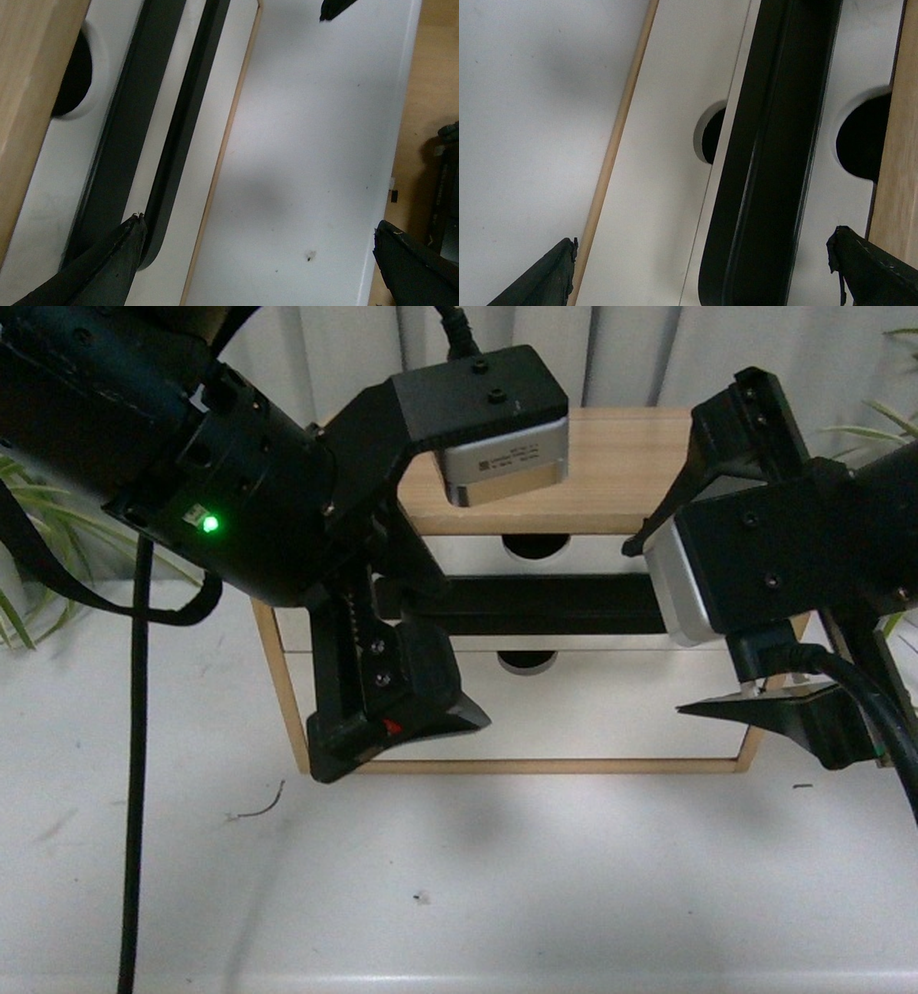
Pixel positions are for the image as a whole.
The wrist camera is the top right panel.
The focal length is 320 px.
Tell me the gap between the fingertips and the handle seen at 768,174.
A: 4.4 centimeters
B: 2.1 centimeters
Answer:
A
